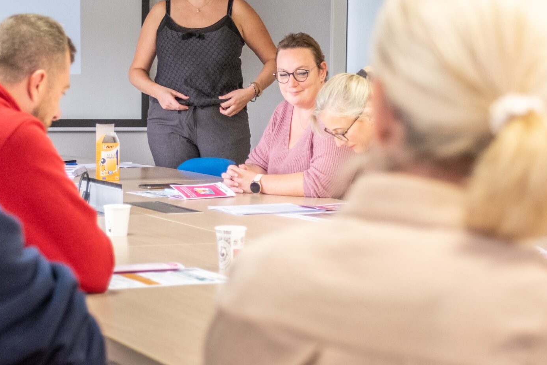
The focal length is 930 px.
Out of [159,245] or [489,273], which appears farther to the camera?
[159,245]

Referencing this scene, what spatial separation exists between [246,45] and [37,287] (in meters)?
4.97

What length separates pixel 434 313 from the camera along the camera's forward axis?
75 centimetres

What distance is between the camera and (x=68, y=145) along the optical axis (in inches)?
264

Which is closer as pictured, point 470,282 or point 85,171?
point 470,282

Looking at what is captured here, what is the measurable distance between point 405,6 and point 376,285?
0.23 meters

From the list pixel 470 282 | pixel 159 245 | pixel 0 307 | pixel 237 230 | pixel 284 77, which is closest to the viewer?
pixel 470 282

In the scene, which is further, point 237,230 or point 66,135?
point 66,135

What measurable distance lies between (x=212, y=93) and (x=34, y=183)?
10.9 feet

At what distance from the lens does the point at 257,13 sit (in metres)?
7.13

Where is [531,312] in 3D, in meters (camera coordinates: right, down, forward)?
(0.20, 0.10, 0.74)

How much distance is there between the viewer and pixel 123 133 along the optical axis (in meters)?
6.87

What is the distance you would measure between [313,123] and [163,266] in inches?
68.1

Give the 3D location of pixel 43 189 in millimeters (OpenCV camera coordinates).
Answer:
(-457, 16, 1813)

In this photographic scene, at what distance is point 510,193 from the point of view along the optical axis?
755mm

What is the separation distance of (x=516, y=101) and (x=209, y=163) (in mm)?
3902

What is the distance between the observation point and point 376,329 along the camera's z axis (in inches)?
30.1

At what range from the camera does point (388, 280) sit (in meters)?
0.77

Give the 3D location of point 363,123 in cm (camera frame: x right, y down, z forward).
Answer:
(34, -22, 353)

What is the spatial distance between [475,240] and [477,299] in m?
0.06

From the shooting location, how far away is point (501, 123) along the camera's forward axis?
0.75 metres

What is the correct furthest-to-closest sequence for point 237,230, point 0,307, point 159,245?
point 159,245 > point 237,230 > point 0,307

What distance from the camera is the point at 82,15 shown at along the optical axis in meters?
6.65
